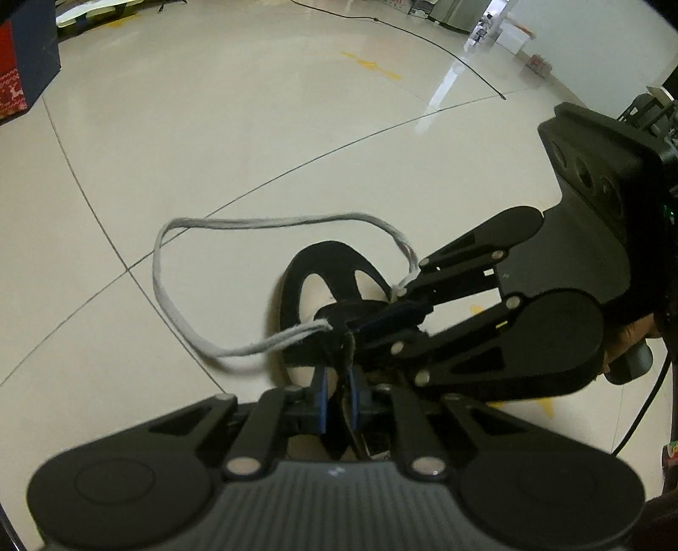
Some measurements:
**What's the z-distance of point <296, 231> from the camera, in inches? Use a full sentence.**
Point <296, 231> sits 11.6 in from the camera.

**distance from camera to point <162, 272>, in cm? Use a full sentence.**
The z-distance from the camera to point <162, 272> is 23.9 cm.

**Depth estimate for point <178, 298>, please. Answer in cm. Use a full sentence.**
From the lens, point <178, 298> is about 23.4 cm away.

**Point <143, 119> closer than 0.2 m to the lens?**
no

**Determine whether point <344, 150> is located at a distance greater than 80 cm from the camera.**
no

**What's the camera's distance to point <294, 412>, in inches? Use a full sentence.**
The depth of point <294, 412> is 4.0 in.

